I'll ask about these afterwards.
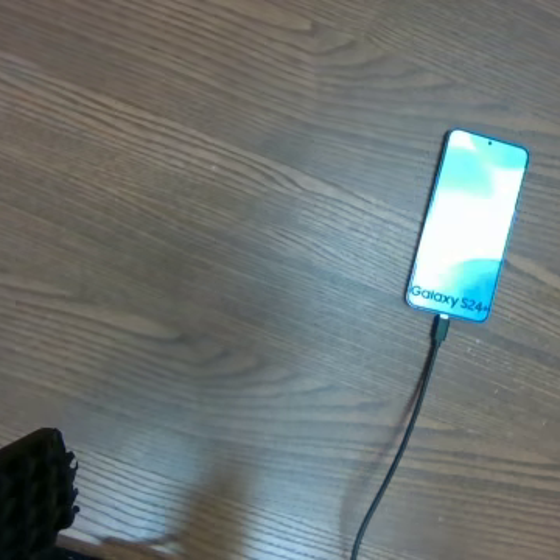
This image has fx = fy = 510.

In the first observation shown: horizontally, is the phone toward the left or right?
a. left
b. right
b.
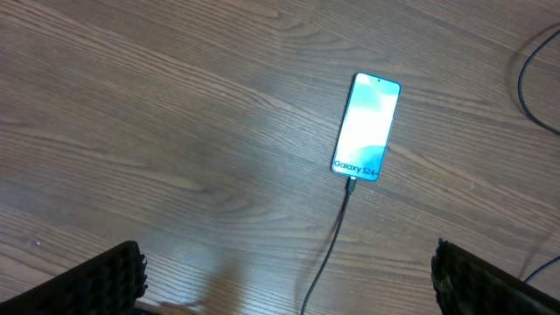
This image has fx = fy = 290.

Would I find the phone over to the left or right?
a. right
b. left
a.
